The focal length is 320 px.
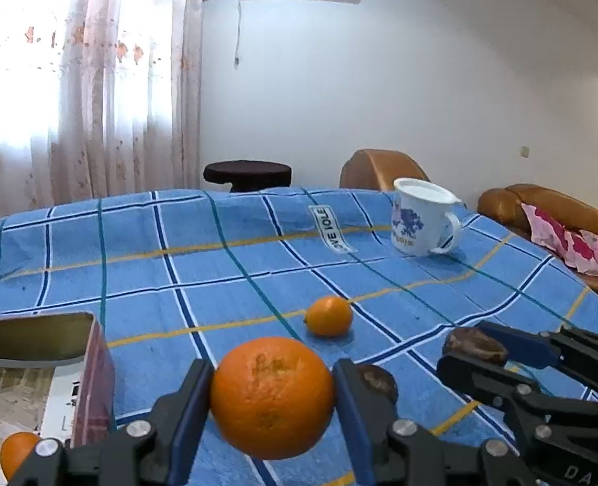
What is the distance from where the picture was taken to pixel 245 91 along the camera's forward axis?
7.698ft

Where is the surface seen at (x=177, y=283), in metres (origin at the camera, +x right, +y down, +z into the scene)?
(-0.126, 0.040, 0.313)

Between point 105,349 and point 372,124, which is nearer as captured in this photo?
point 105,349

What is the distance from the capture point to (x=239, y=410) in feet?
0.297

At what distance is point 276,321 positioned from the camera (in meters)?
0.274

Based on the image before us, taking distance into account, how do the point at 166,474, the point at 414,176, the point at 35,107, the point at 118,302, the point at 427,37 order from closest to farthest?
1. the point at 166,474
2. the point at 118,302
3. the point at 35,107
4. the point at 414,176
5. the point at 427,37

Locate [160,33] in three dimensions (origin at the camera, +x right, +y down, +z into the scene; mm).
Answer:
(-838, -1395, 1608)

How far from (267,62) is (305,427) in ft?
8.691

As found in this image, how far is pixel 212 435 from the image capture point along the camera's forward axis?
158 millimetres

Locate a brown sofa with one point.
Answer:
(564, 217)

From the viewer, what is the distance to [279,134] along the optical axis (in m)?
2.459

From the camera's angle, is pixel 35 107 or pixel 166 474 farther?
pixel 35 107

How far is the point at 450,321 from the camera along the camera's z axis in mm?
293

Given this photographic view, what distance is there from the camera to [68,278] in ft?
0.968

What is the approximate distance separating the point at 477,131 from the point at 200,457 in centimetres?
289.9

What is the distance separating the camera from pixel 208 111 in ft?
7.878

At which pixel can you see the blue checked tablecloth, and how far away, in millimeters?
(187, 274), 333 millimeters

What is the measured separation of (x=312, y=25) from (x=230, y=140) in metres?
1.181

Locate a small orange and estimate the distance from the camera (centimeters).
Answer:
(329,316), 25.3 centimeters

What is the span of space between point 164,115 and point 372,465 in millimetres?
2222

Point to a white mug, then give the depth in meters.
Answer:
[423,224], 0.435 meters

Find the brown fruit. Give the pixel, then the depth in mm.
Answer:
(478, 344), 139 mm
